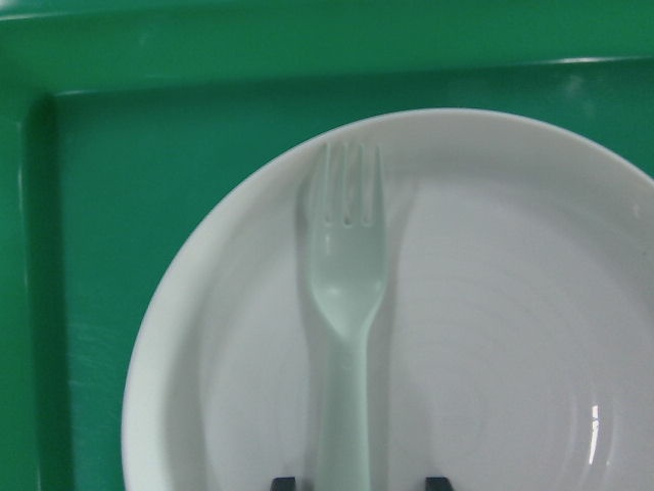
Input: Distance of point <305, 419> from the lens?
Output: 5.9 inches
Input: What's the range from the camera to point <162, 157>?
Output: 6.2 inches
Input: So how far away from us is point <156, 243> in this picture?
Output: 6.1 inches
